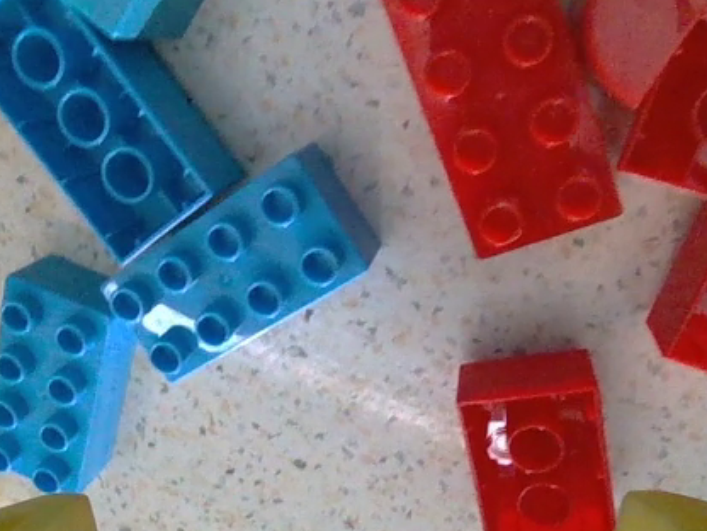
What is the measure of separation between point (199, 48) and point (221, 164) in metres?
0.030

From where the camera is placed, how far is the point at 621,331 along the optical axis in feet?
0.538

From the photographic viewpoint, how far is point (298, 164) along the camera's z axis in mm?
147

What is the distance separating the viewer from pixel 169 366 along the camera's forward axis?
166mm

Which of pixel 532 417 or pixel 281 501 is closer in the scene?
pixel 532 417

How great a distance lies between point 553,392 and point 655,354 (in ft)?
0.118

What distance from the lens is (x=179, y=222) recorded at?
0.495 feet

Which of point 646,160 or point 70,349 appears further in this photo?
point 70,349

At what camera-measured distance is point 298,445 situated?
7.62 inches

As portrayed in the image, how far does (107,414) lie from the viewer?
0.191 metres

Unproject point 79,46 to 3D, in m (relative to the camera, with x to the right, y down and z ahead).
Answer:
(-0.061, -0.048, 0.147)

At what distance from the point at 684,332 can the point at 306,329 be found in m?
0.092

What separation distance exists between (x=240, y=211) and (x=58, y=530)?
85mm

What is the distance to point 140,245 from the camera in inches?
6.09

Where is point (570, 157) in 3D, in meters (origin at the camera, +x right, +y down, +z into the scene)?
(0.043, -0.022, 0.134)

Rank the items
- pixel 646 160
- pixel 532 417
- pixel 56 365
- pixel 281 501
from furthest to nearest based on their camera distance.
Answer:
pixel 281 501, pixel 56 365, pixel 532 417, pixel 646 160

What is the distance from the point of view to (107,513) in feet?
0.713

